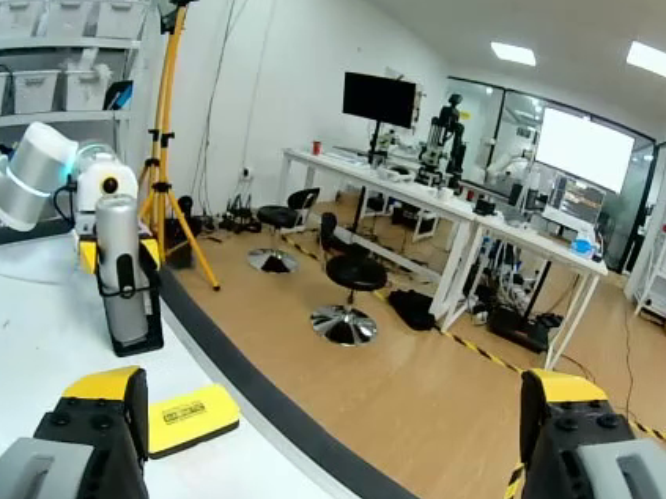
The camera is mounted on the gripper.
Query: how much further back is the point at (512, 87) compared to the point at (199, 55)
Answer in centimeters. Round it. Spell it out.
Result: Two hundred forty-seven centimetres.
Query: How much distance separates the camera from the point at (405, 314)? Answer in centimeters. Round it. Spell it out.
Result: Two hundred two centimetres.
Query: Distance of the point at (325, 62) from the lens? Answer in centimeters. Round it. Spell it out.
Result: Three hundred ten centimetres.
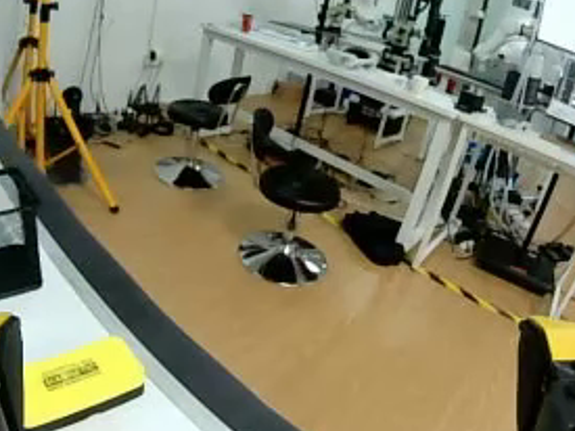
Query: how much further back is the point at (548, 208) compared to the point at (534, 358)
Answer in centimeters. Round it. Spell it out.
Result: Three hundred three centimetres.
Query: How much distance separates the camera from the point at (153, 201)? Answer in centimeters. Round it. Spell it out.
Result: Two hundred five centimetres.
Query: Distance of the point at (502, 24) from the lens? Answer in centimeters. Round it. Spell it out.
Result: Two hundred forty-one centimetres.
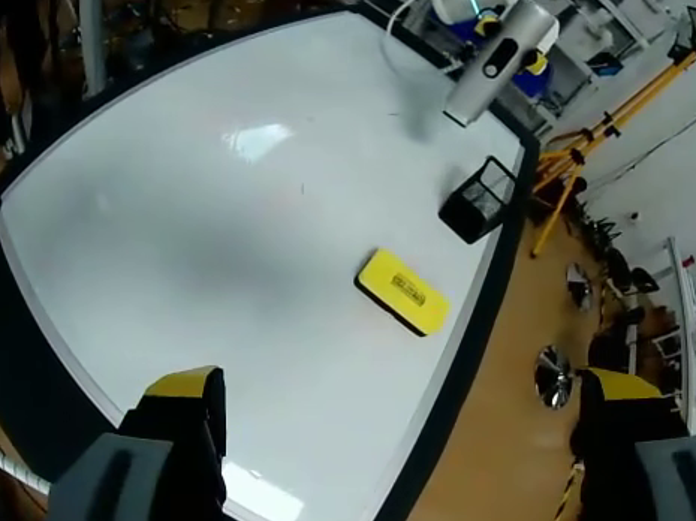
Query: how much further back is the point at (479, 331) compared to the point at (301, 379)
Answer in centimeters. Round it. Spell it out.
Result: Ten centimetres.
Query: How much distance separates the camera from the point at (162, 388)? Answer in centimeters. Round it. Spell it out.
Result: Eight centimetres.
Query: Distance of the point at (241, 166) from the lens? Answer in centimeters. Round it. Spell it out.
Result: Thirty-six centimetres.
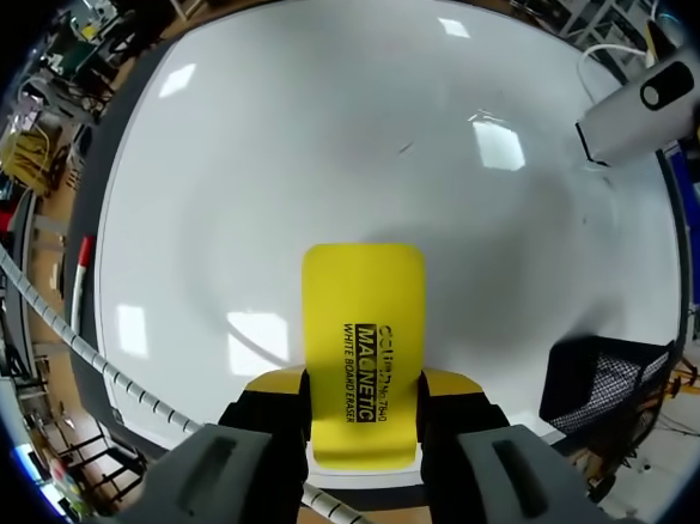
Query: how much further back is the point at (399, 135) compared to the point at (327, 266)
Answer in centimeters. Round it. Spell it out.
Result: Eight centimetres.
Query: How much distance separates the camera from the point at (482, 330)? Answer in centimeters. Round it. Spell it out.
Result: Sixteen centimetres.
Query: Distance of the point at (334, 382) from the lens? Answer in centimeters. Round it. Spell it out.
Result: Nine centimetres.
